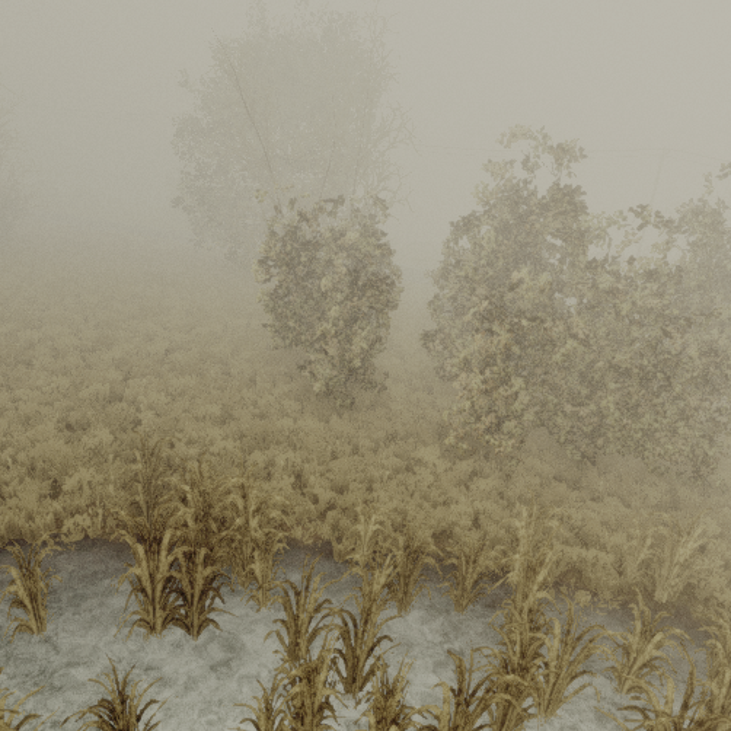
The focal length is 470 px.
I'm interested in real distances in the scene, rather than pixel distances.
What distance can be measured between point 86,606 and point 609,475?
9.13m

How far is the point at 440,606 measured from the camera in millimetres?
6839

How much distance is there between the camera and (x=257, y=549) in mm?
6177

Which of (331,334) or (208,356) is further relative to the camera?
(208,356)

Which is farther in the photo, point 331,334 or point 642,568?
point 331,334

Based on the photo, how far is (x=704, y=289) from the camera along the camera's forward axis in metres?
10.3

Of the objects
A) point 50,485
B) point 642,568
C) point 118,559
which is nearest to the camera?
point 118,559

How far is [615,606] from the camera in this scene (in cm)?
699

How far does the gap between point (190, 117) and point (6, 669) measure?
25.5m

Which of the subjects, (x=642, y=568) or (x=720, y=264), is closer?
(x=642, y=568)

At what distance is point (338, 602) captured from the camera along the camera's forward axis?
680 centimetres

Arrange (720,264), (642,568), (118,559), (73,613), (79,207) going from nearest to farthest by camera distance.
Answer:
(73,613)
(118,559)
(642,568)
(720,264)
(79,207)

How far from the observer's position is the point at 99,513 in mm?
7396

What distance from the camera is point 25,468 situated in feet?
27.3

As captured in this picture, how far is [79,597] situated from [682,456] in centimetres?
1024

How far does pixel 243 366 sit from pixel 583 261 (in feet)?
29.9

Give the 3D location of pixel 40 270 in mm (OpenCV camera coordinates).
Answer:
(-15335, -4599, 22819)

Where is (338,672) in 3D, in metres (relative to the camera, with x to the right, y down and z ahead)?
(-0.28, 3.36, 5.38)

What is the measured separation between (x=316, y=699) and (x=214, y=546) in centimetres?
196

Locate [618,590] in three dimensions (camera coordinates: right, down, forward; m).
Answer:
(3.97, 3.51, 7.29)

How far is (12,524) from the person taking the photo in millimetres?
7232
